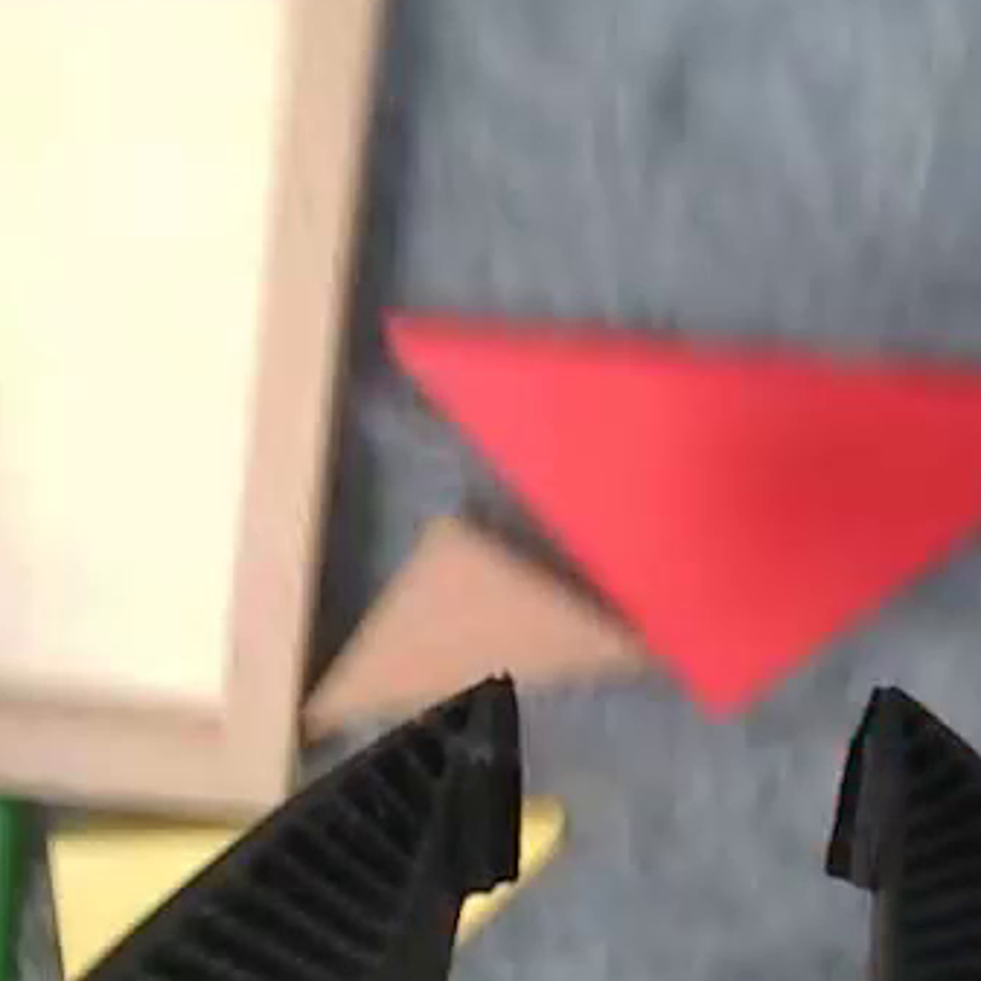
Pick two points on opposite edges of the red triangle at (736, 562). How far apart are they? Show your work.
True size ~ 4.8 cm
Opposite edges: (723, 709), (756, 349)
Size in the image = sqrt((756 - 723)**2 + (709 - 349)**2) = 362 px
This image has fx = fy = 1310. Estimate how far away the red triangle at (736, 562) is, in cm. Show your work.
Distance = focal length * true size / size in the image = 1310 * 4.8 / 362 = 17.4 cm
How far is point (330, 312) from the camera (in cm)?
16.1
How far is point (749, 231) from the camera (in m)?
0.170
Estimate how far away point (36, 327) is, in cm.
16.9
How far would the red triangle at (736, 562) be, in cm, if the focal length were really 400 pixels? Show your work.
Distance = focal length * true size / size in the image = 400 * 4.8 / 362 = 5.3 cm
